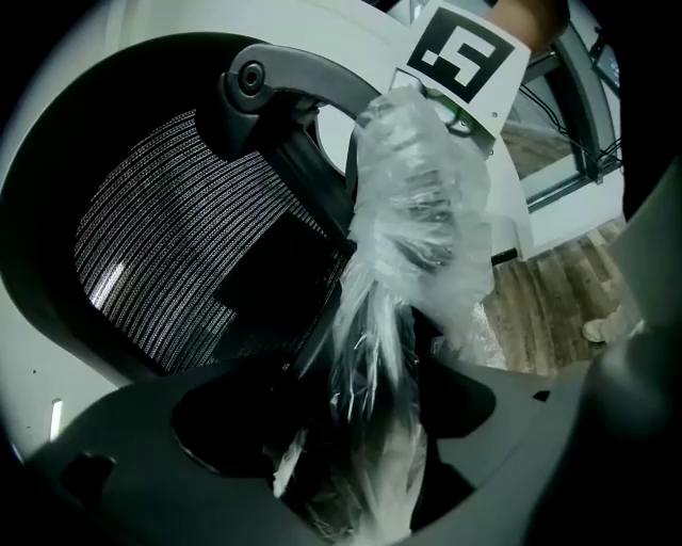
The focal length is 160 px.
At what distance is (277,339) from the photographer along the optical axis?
64.3 cm

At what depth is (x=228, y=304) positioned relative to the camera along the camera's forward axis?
55.0 cm

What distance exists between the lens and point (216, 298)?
531mm
